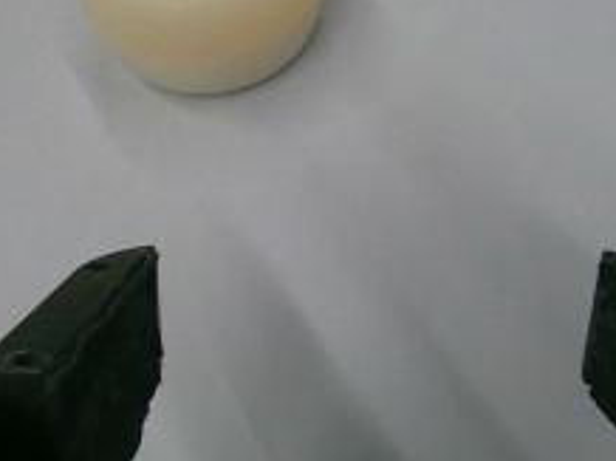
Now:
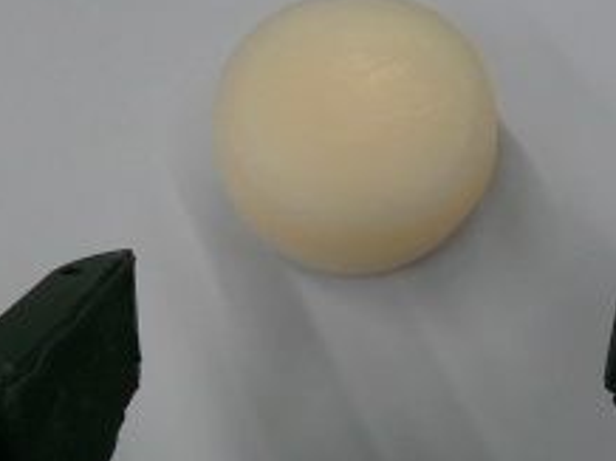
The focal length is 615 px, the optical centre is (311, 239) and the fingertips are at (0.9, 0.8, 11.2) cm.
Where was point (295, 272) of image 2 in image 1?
[166, 100]
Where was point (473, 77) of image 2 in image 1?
out of view
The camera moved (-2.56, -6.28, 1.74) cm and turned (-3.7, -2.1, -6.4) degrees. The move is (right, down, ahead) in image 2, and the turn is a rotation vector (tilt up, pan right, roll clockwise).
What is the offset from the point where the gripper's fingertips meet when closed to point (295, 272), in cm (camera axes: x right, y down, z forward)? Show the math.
In image 1: (166, 100)
Lens distortion: small
Corrected for the turn = (166, 100) rotated by (3.7, 2.1, 6.4) degrees = (206, 45)
Disparity in y = 45 - 272 = -227 px
Pixels from centre = 45 - 239 = -194 px
Depth = (focal length * move down - pixels from centre * move ahead) / disparity = (615 * (-6.28) - (-194) * 1.74) / (-227) = (-3862.2 - (-337.56)) / (-227) = -3524.64 / (-227) = 15.5 cm
Right of the camera = (x - centre x) * depth / focal length = (295 - 311) * 15.5 / 615 = -0.4 cm
Down from the camera = (y - centre y) * depth / focal length = (272 - 239) * 15.5 / 615 = 0.8 cm
Offset = (right, down, depth) - fingertips = (-0.4, 0.8, 15.5) - (0.9, 0.8, 11.2) = (-1.3, 0.0, 4.3) cm
Between the fingers? no
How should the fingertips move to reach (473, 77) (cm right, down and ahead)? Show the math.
In image 1: out of view, so can't triangulate
Estimated depth: about 13.3 cm
Right of the camera = (x - centre x) * depth / focal length = (473 - 311) * 13.3 / 615 = 3.5 cm
Down from the camera = (y - centre y) * depth / focal length = (77 - 239) * 13.3 / 615 = -3.5 cm
Offset = (right, down, depth) - fingertips = (3.5, -3.5, 13.3) - (0.9, 0.8, 11.2) = (2.6, -4.3, 2.1) cm
Between the fingers? no
